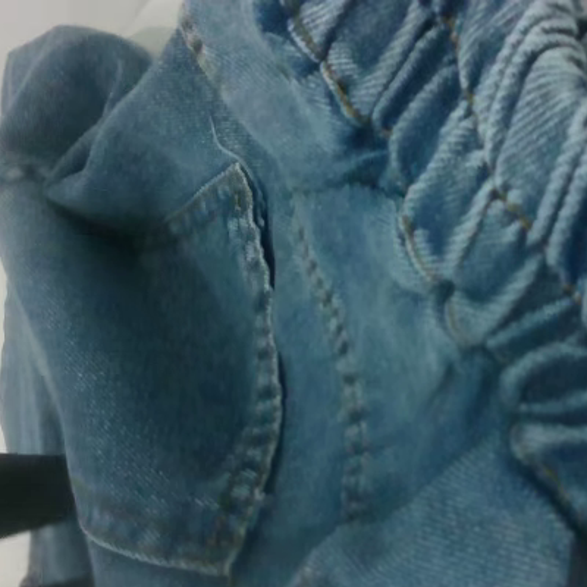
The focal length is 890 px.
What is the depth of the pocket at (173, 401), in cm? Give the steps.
Actual size ≈ 10.2 cm
Edge pixels: (141, 559), (220, 175)
Size in pixels = √((220 − 141)² + (559 − 175)²) = 392 px
Distance from the camera = focal length × actual size ÷ size in pixels = 890 × 10.2 ÷ 392 = 23.2 cm
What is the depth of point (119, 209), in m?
0.27
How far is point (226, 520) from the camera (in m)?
0.22
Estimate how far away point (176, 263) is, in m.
0.26
